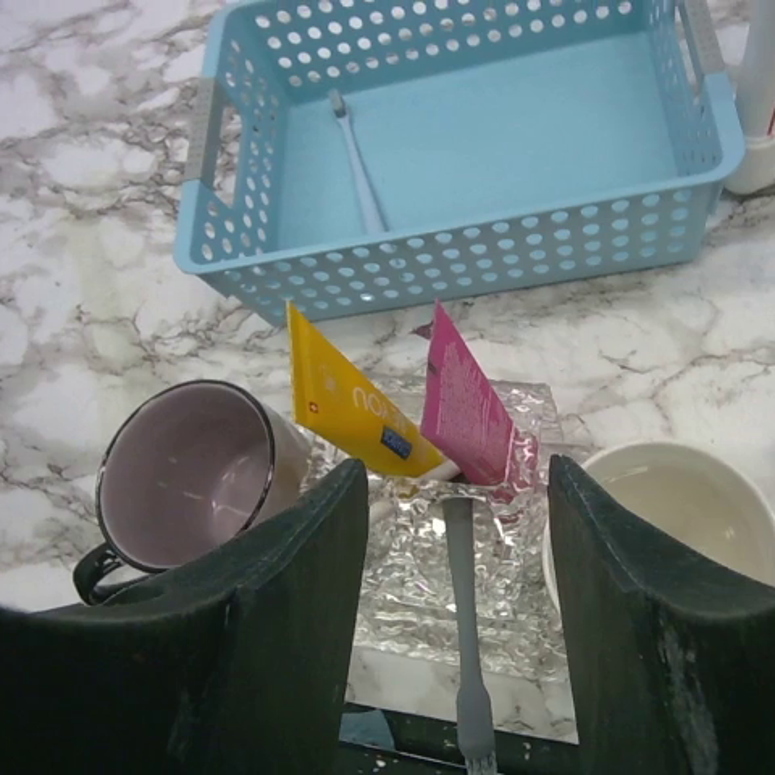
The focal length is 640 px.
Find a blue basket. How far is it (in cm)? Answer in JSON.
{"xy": [551, 141], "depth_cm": 41.8}
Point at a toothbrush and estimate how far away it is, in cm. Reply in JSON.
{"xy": [365, 192], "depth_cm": 43.0}
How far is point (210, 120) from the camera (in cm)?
37.6
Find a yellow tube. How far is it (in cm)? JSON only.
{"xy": [339, 404], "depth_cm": 23.0}
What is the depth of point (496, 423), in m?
0.249
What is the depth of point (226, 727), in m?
0.067
